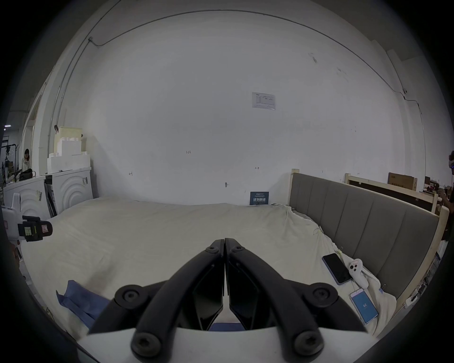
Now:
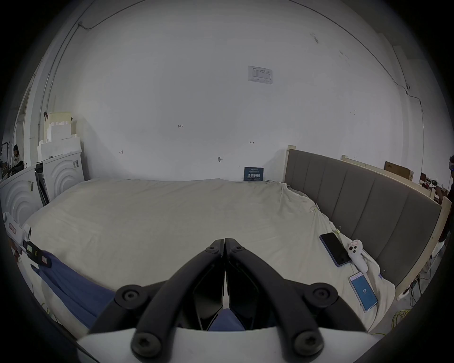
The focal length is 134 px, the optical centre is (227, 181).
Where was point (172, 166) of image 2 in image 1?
[180, 190]
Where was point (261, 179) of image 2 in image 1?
[266, 202]
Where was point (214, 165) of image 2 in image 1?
[221, 190]
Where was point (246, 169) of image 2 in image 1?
[252, 193]
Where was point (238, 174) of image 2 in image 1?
[244, 198]
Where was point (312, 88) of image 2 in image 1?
[312, 110]
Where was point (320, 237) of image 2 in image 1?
[323, 258]
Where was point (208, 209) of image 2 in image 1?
[216, 234]
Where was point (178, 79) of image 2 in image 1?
[186, 105]
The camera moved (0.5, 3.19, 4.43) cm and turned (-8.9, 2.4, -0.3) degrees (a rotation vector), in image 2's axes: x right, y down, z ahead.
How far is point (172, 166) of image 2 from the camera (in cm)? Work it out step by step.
In image 1: (180, 190)
Lens distortion: small
With the camera's turn undone = (180, 190) rotated by (8.9, -2.4, 0.3) degrees = (174, 169)
Shift in y = 169 − 166 = 3 px, too small to triangulate
Depth ≈ 112.2 cm
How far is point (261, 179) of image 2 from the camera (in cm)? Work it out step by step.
In image 1: (266, 202)
Lens distortion: small
With the camera's turn undone = (266, 202) rotated by (8.9, -2.4, 0.3) degrees = (259, 181)
Shift in x = 259 − 261 = -2 px, too small to triangulate
Depth ≈ 121.2 cm
